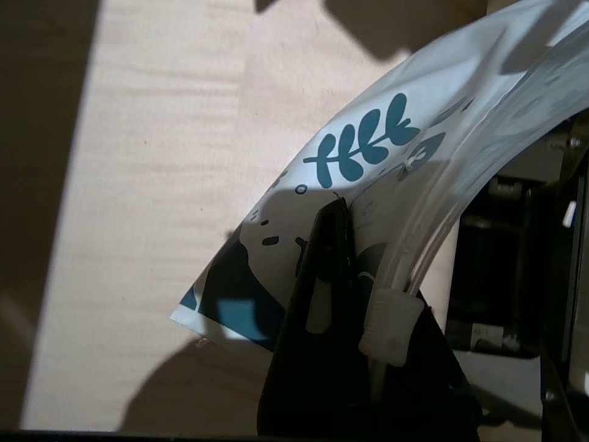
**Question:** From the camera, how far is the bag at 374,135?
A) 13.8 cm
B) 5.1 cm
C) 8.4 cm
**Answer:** A) 13.8 cm

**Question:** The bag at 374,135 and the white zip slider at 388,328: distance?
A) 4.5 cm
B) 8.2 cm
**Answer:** B) 8.2 cm

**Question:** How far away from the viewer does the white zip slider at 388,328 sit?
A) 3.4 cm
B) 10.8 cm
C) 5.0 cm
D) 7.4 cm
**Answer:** D) 7.4 cm

